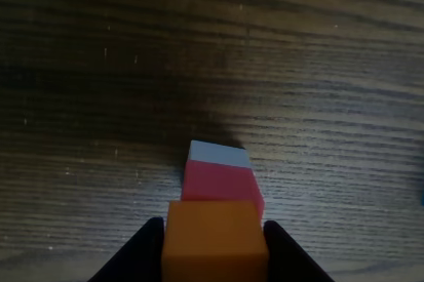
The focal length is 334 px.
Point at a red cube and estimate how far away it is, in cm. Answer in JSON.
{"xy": [222, 181], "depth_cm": 12.0}
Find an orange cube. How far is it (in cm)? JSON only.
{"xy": [214, 252], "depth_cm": 8.2}
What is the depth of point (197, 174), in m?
0.12
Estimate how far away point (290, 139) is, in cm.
15.4
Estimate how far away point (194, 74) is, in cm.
14.5
